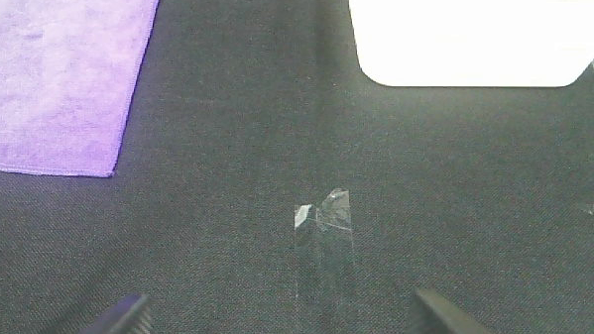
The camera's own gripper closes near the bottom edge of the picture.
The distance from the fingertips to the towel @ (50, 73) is four hundred thirty-six millimetres.
